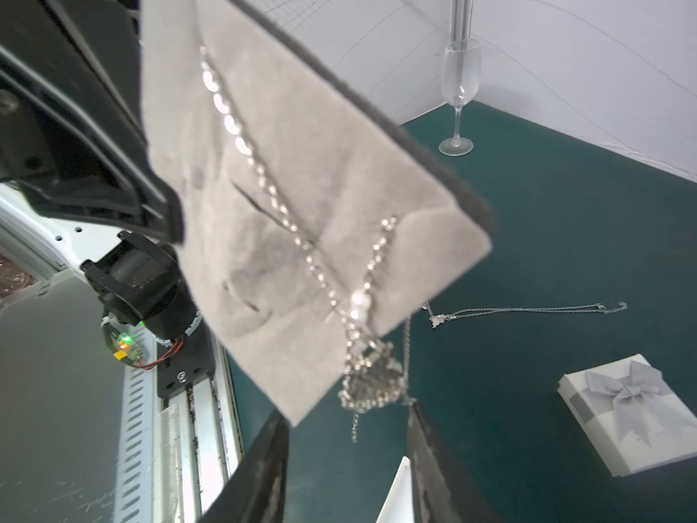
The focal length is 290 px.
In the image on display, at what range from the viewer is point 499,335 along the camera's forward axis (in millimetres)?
356

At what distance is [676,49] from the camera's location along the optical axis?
0.420m

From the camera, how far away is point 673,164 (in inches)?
18.79

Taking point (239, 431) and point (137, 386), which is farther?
point (137, 386)

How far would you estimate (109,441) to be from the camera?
0.348 m

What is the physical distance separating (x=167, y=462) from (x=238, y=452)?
3.18 inches

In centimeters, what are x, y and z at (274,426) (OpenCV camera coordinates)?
(-2.1, 4.4, 8.4)

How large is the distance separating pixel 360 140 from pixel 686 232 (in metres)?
0.579

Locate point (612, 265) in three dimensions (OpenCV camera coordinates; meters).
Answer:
(0.345, 0.005, 0.392)

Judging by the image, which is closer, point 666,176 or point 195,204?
point 195,204

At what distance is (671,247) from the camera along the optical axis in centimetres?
39.4

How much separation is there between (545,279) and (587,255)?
0.072 meters

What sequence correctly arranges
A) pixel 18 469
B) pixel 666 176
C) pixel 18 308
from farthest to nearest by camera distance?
pixel 18 308 → pixel 666 176 → pixel 18 469

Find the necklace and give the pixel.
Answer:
(309, 254)

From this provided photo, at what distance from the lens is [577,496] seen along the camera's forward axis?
0.257 metres

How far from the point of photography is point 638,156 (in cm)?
51.3

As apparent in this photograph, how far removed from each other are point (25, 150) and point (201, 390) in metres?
0.343

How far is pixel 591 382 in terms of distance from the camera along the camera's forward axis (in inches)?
10.89
